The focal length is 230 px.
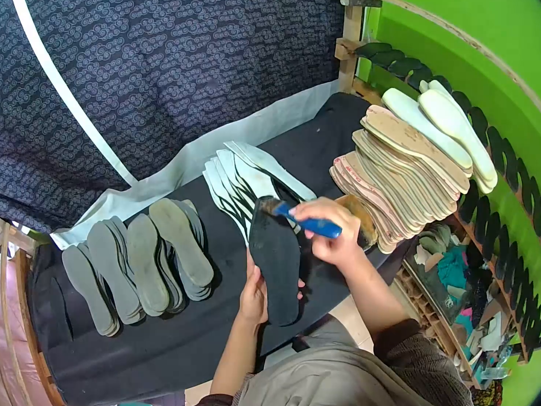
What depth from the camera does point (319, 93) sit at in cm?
89.7

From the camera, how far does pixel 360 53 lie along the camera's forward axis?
0.574 meters

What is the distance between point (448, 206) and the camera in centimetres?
32.4

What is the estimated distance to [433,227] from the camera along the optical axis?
720 mm

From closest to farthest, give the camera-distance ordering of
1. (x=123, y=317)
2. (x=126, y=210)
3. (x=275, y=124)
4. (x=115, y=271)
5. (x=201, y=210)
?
(x=123, y=317) < (x=115, y=271) < (x=201, y=210) < (x=126, y=210) < (x=275, y=124)

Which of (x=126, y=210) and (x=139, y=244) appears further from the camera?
(x=126, y=210)

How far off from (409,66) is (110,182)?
103.9 centimetres

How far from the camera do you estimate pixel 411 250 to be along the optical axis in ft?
2.380

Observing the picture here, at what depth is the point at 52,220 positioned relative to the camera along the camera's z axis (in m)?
0.464

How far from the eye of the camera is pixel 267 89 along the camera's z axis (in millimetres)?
724

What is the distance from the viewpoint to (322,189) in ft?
1.937

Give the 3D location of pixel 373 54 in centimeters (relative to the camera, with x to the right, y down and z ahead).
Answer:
(34.0, -46.6, 55.1)

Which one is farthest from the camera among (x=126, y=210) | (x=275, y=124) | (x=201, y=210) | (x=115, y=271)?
(x=275, y=124)

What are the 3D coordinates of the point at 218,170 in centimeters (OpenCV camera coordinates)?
(-12.7, -7.8, 53.5)

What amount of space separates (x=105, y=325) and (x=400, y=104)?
2.642 ft

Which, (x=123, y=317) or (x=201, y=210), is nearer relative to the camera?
(x=123, y=317)

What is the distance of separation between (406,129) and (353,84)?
1.987ft

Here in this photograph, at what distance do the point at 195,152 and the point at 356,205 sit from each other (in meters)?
0.566

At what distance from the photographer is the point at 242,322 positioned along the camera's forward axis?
342 mm

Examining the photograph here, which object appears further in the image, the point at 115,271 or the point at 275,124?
the point at 275,124

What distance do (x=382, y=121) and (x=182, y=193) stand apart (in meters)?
0.496

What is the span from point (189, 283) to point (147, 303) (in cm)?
10.1

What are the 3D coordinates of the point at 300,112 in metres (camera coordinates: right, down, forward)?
(0.133, -0.386, 0.902)
